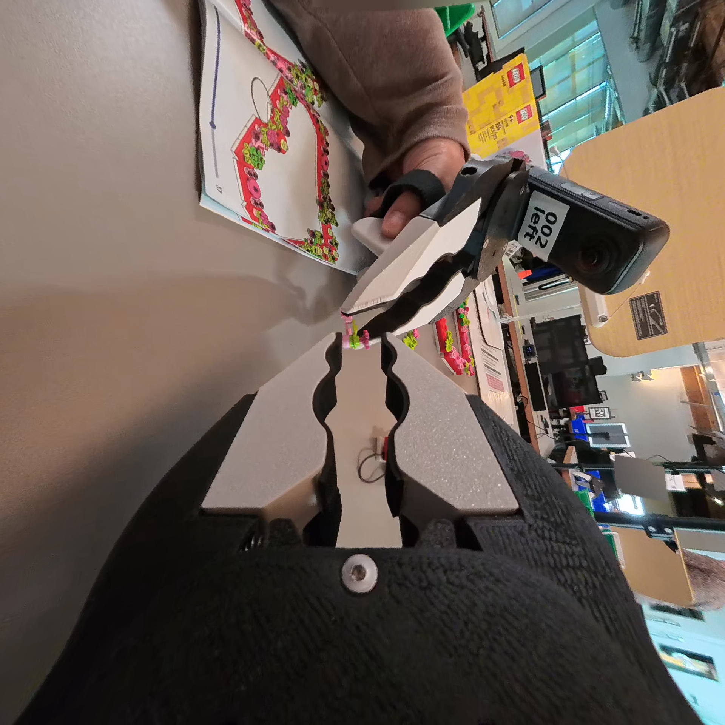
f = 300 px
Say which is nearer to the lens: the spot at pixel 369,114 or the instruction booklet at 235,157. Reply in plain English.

Pretty sure it's the instruction booklet at 235,157.

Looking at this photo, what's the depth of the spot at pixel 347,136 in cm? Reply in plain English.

Roughly 25.6cm from the viewpoint.

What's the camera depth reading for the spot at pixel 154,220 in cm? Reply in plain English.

The depth is 12.0cm.

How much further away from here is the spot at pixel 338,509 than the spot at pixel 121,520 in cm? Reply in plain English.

It's 7.7cm deeper.

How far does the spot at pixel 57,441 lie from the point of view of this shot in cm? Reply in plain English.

The spot at pixel 57,441 sits about 8.8cm away.

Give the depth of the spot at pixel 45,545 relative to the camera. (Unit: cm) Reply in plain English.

Maybe 8.2cm.

